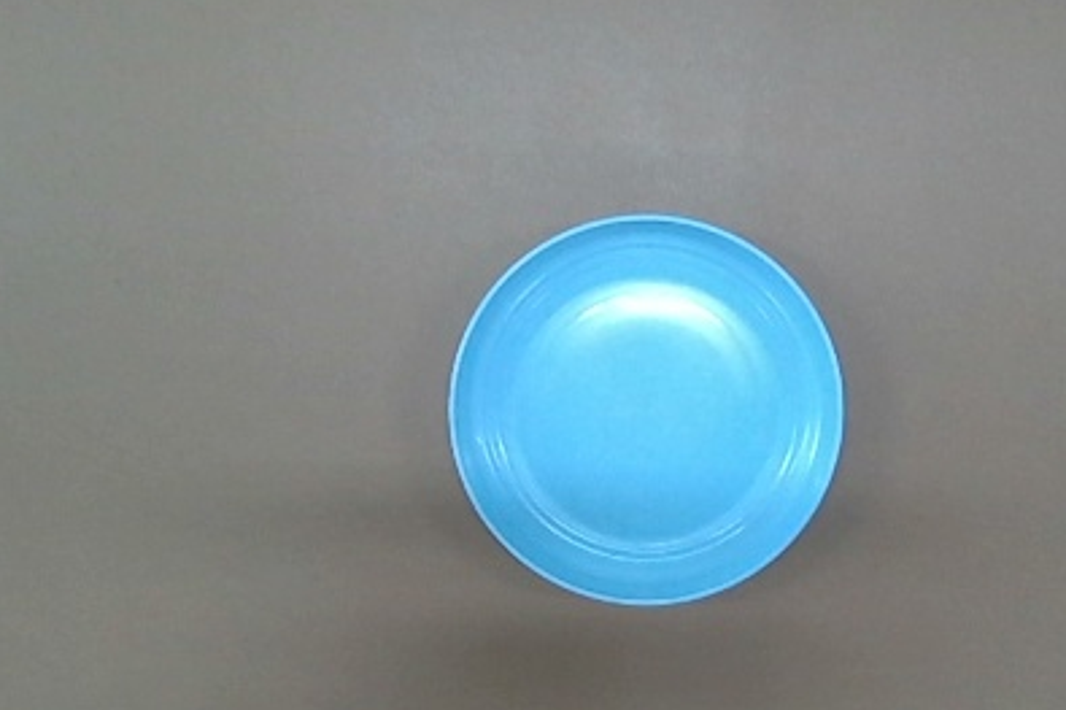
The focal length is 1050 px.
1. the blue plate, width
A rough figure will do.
about 196 millimeters
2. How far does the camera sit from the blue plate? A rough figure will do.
about 541 millimeters
